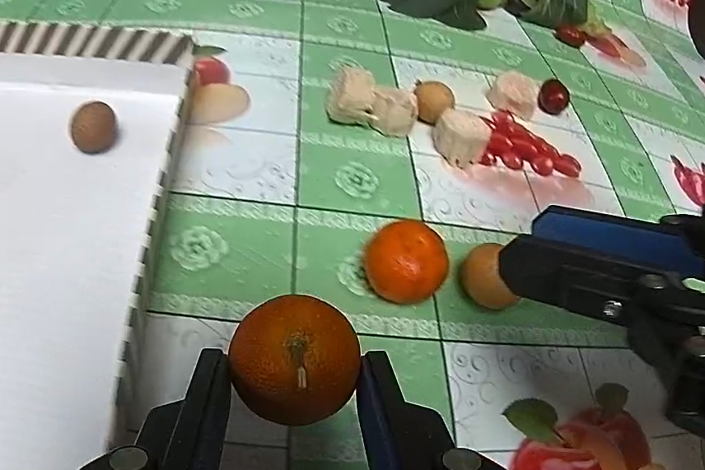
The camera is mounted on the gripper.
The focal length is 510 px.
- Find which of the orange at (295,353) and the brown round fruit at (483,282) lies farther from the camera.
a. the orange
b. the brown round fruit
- b. the brown round fruit
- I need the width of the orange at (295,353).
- 3.0 centimetres
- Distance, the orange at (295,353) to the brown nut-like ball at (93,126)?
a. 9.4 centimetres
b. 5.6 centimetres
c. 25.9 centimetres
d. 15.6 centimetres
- d. 15.6 centimetres
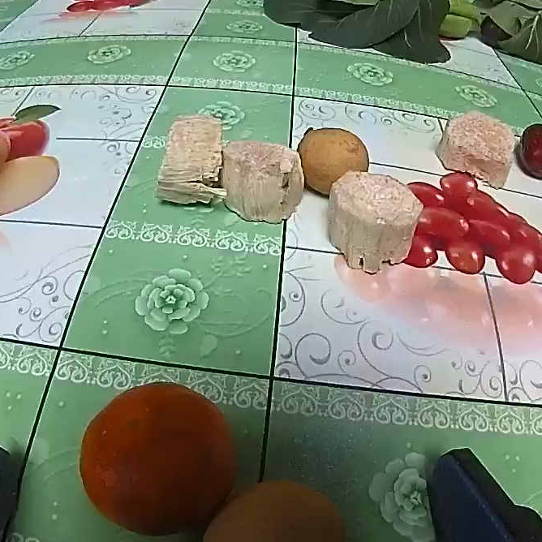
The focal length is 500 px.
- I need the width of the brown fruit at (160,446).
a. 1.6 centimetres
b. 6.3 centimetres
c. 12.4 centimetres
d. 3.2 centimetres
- d. 3.2 centimetres
